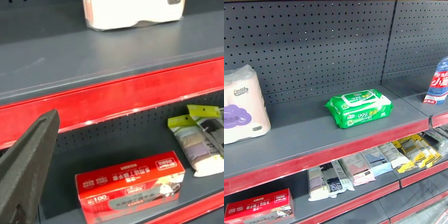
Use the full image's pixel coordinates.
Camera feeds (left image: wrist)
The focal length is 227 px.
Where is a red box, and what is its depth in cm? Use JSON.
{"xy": [130, 186], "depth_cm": 49.6}
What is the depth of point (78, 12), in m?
0.410
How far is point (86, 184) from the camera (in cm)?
50.5
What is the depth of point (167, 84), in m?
0.267
